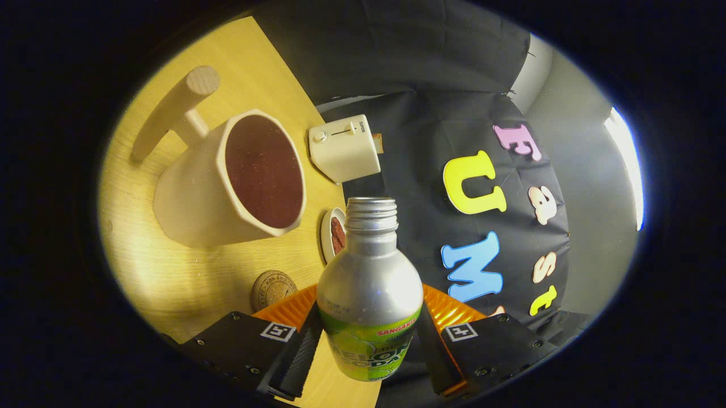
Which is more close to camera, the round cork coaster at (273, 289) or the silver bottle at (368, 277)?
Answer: the silver bottle
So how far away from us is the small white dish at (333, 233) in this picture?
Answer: about 37.6 cm
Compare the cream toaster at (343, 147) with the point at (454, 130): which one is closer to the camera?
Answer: the cream toaster at (343, 147)
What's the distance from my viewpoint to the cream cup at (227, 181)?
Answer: about 5.7 cm
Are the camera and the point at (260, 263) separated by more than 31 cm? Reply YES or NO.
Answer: NO
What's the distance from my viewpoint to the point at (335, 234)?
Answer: about 38.0 cm
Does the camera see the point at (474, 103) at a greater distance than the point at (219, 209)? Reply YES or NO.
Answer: YES
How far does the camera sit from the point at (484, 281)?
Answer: about 64.9 cm
